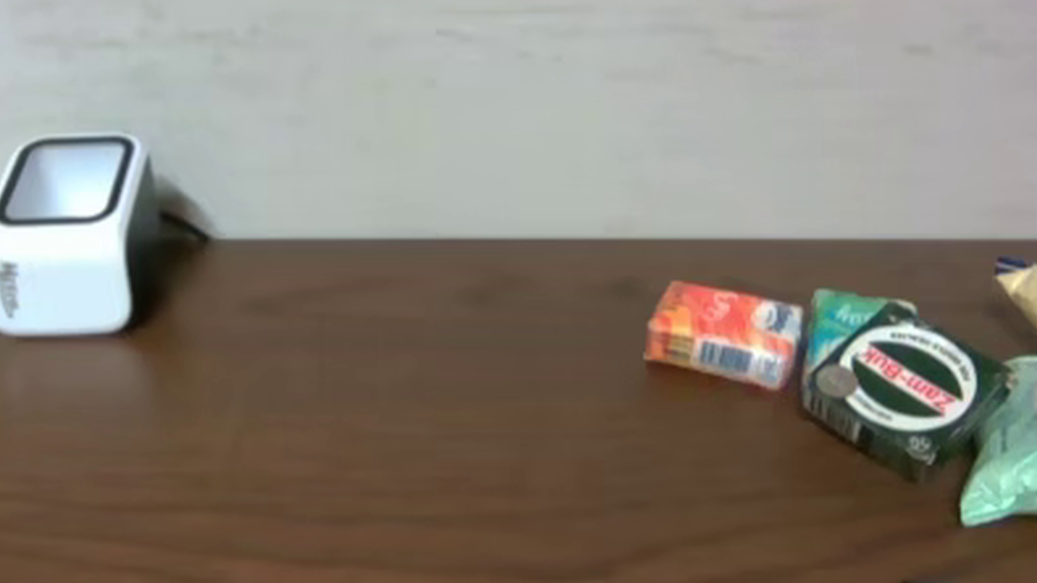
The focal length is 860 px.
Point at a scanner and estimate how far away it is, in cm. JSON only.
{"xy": [66, 232], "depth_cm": 48.4}
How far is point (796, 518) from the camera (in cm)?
35.8
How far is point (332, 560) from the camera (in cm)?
34.4
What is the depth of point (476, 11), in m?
0.543
